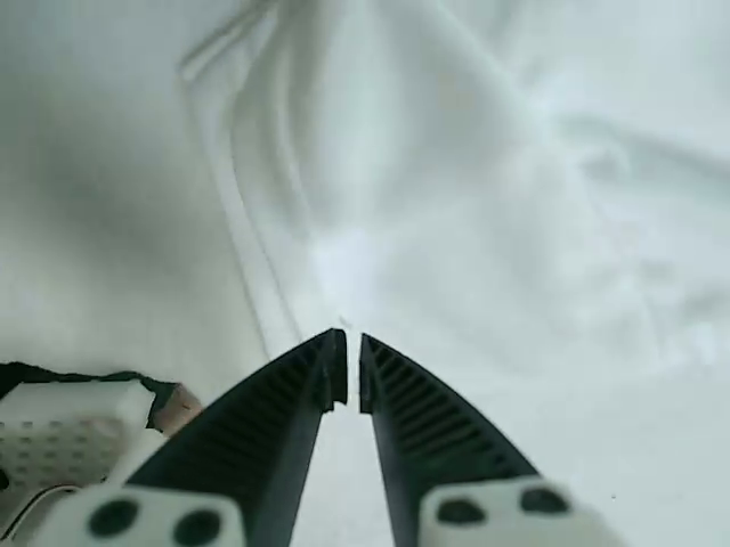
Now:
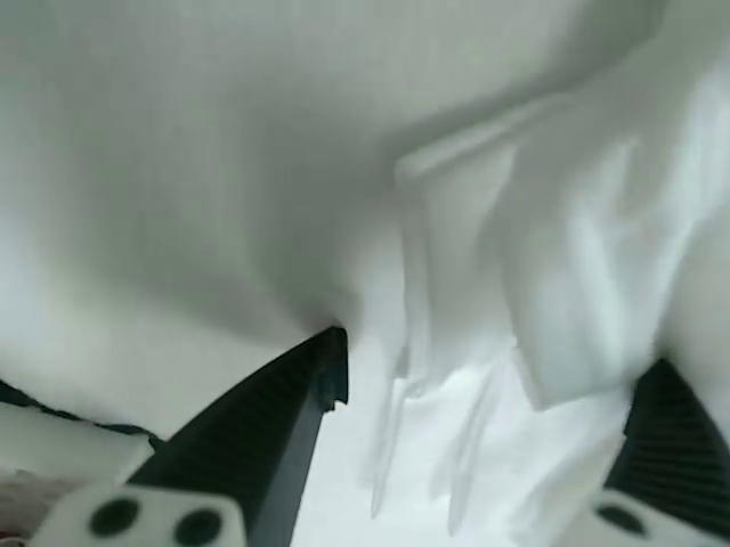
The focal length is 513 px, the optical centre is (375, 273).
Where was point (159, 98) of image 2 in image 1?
[60, 118]
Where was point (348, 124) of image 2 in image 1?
[174, 94]
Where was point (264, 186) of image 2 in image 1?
[142, 155]
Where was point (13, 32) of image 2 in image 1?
out of view
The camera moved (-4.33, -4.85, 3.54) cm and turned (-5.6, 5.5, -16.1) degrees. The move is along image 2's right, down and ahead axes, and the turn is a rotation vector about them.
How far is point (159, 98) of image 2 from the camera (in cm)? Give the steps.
Same point in image 1: (60, 118)
Lens distortion: small
With the camera's turn undone = (60, 118) rotated by (5.6, -5.5, 16.1) degrees = (42, -49)
Disparity in y = -49 - 98 = -147 px
Pixels from centre = -49 - 273 = -322 px
Depth = (focal length × move down - pixels from centre × move ahead) / disparity = (513 × (-4.85) - (-322) × 3.54) / (-147) = (-2488.05 - (-1139.88)) / (-147) = -1348.17 / (-147) = 9.2 cm
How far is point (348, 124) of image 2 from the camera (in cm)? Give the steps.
Same point in image 1: (174, 94)
Lens distortion: small
With the camera's turn undone = (174, 94) rotated by (5.6, -5.5, 16.1) degrees = (176, -34)
Disparity in x = 176 - 348 = -172 px
Pixels from centre = 176 - 375 = -199 px
Depth = (focal length × move right - pixels from centre × move ahead) / disparity = (513 × (-4.33) - (-199) × 3.54) / (-172) = (-2221.29 - (-704.46)) / (-172) = -1516.83 / (-172) = 8.8 cm
